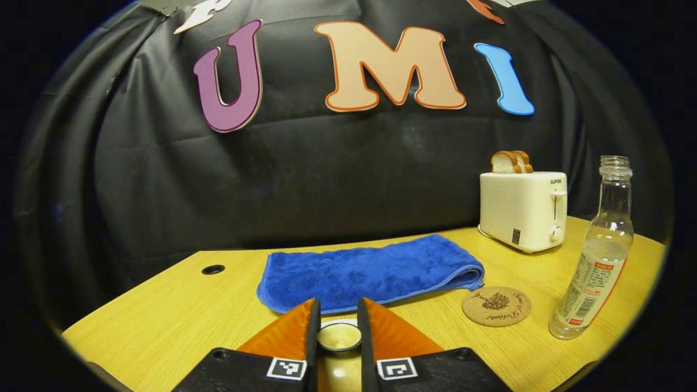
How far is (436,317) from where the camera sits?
0.194 metres

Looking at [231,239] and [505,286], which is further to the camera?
[231,239]

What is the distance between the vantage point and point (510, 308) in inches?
6.54

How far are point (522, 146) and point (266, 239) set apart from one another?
76.4cm

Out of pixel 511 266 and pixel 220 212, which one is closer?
pixel 511 266

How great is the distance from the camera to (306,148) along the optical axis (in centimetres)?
48.1

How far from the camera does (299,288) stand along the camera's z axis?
0.869ft

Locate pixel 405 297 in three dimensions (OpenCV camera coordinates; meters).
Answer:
(0.069, 0.135, 0.230)

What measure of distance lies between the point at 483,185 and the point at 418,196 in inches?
6.58

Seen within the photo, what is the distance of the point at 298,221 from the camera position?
1.699ft

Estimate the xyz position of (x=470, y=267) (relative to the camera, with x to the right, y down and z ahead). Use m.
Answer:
(0.157, 0.101, 0.238)

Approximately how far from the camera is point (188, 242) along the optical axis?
49.5 cm

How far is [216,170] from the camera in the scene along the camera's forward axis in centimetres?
48.3

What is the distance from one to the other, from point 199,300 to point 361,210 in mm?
399

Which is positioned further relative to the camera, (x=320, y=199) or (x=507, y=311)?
(x=320, y=199)

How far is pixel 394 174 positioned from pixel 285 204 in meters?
0.265

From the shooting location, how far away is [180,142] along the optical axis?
0.461 m

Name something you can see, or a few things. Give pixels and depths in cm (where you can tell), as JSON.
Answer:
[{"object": "teacup lid", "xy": [339, 336], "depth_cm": 9.3}, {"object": "coaster", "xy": [497, 306], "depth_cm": 17.9}, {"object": "water bottle", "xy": [590, 265]}, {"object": "toaster", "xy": [523, 208], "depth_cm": 29.9}, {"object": "blue towel", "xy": [370, 274], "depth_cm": 27.8}]
